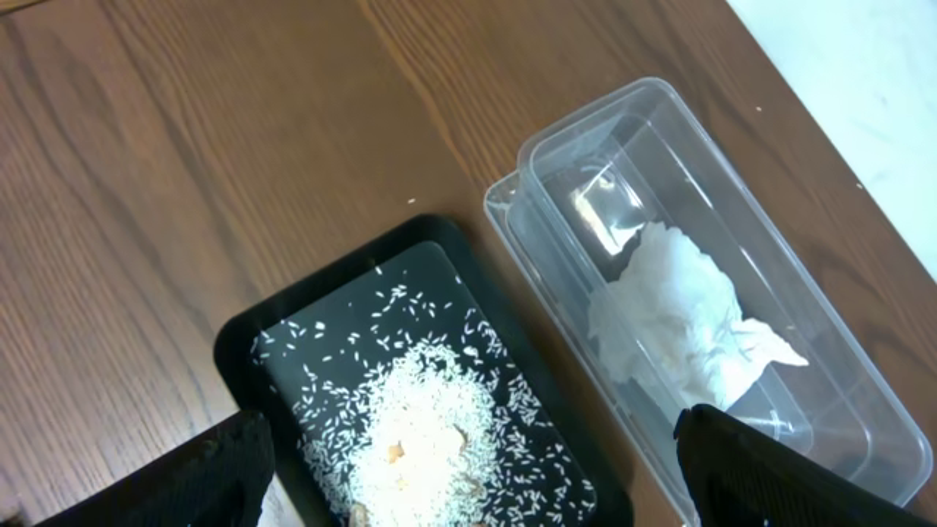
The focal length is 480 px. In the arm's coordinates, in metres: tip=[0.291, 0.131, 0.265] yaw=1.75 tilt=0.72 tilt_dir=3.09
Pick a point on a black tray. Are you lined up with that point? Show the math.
Black tray: pixel (417, 256)
Going straight down, the gripper lands at: (399, 393)
Gap right in the image ≈ 0.011 m
Gap up in the image ≈ 0.108 m
Image right, in the arm's axes = (cos(yaw), sin(yaw)) = (cos(1.75), sin(1.75)) = (-0.178, 0.984)
Image up, in the arm's axes = (-sin(yaw), cos(yaw)) = (-0.984, -0.178)
Move = gap right * image right + gap up * image up = 0.011 * (-0.178, 0.984) + 0.108 * (-0.984, -0.178) = (-0.108, -0.008) m
Goal = tip + move = (0.291, 0.131) + (-0.108, -0.008) = (0.183, 0.123) m
Length of the move = sqrt((-0.108)^2 + (-0.008)^2) = 0.108 m
Lined up (within 0.02 m)? 0.108 >= 0.02, so no
